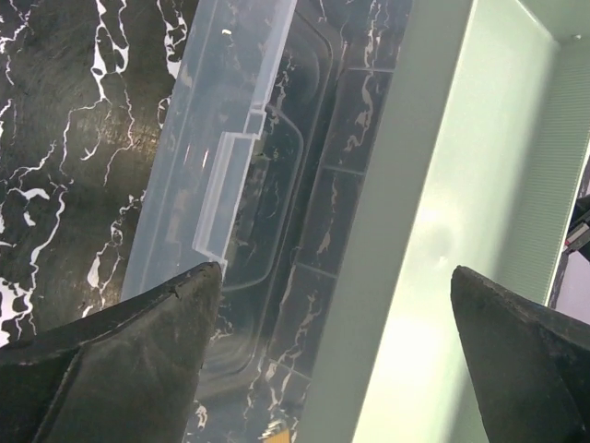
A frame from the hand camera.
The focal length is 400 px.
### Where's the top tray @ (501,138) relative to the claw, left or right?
right

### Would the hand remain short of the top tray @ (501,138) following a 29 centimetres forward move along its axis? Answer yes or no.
no

